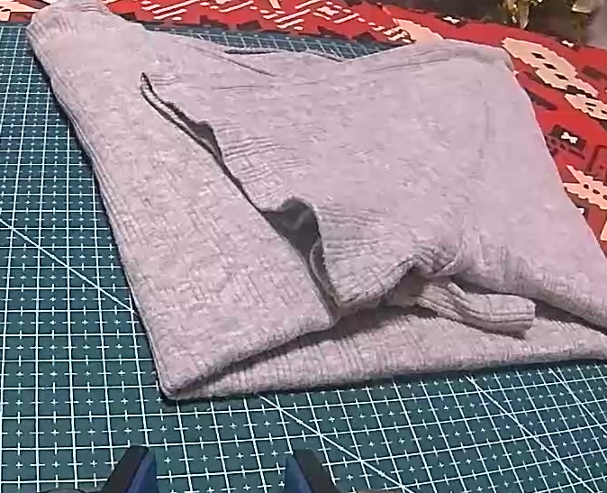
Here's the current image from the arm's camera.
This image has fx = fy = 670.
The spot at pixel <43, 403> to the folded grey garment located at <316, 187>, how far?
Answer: 0.121 m
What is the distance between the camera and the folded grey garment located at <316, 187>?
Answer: 0.240 m
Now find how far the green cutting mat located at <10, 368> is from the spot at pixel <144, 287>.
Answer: 0.048 m
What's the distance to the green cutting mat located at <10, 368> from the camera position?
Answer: 0.178 m
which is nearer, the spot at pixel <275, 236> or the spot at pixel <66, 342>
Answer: The spot at pixel <66, 342>
